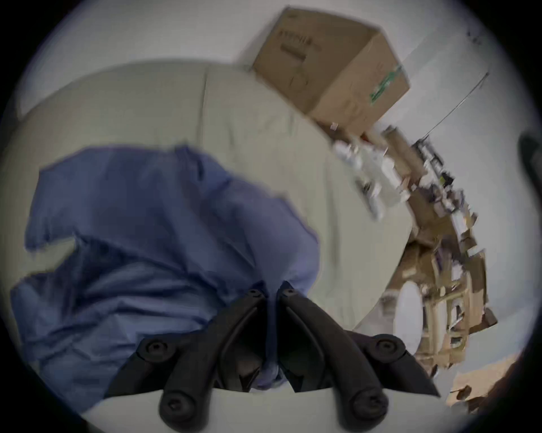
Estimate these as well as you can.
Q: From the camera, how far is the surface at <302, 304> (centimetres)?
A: Roughly 7.8 centimetres
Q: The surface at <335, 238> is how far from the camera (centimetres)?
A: Roughly 26.5 centimetres
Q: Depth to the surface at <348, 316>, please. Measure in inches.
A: Roughly 8.0 inches
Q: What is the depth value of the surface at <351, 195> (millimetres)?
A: Roughly 370 millimetres
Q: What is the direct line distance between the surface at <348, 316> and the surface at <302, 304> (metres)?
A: Roughly 0.196 metres
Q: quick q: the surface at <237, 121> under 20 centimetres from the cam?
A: No
